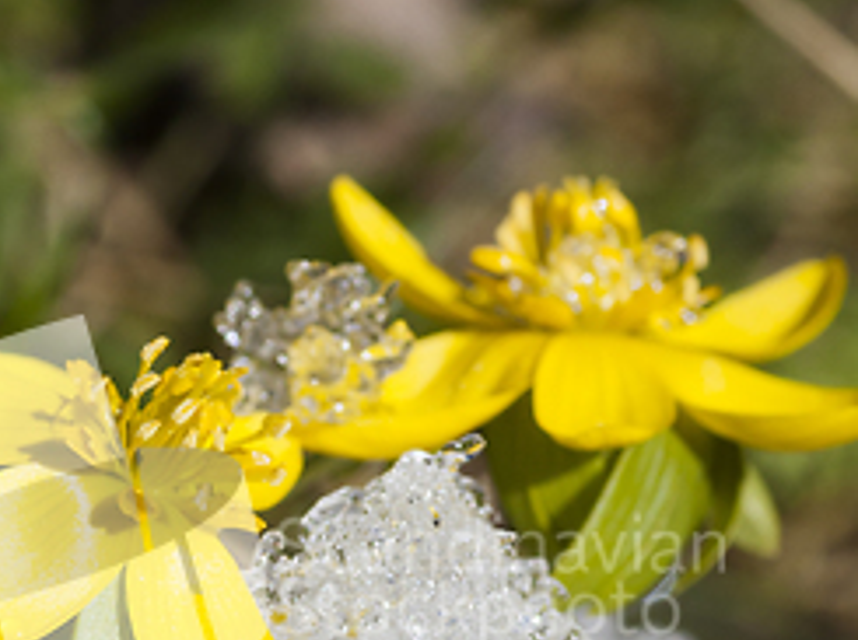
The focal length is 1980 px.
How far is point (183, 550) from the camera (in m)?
0.124
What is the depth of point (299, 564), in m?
0.131
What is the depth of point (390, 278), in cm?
15.3
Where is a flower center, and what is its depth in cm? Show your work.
Position in the image: (586, 264)
Opposite edges: (471, 253), (716, 292)
Size in the image = sqrt((716 - 471)**2 + (292 - 253)**2) = 248 px
True size ~ 1.9 cm
Distance = focal length * true size / size in the image = 1980 * 1.9 / 248 = 15.2 cm
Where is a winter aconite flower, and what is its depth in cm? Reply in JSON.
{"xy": [85, 554], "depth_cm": 12.4}
